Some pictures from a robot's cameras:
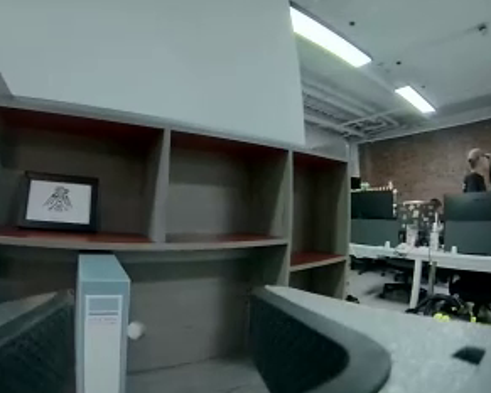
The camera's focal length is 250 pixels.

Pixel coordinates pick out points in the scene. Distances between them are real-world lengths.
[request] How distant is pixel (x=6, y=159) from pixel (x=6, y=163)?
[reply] The real-world distance between pixel (x=6, y=163) and pixel (x=6, y=159) is approximately 0.7 cm.
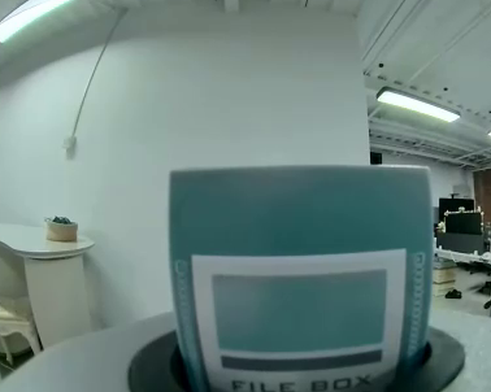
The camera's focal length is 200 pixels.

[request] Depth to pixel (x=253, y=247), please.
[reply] Pixel (x=253, y=247) sits 6.2 cm from the camera.
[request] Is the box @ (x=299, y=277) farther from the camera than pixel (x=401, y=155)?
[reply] No
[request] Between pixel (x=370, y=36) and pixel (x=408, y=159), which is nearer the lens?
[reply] Of the two, pixel (x=408, y=159) and pixel (x=370, y=36), the one nearest the camera is pixel (x=370, y=36).
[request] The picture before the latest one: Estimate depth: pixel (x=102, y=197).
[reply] Measured from the camera, pixel (x=102, y=197) is 46.0 cm away.
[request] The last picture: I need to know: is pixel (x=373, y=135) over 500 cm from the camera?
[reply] No
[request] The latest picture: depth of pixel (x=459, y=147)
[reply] The distance between the camera and pixel (x=459, y=147) comes out to 240.8 cm.
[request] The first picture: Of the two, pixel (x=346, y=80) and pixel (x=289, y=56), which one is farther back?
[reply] Comparing how far pixel (x=346, y=80) and pixel (x=289, y=56) are from the camera, the farther is pixel (x=346, y=80).
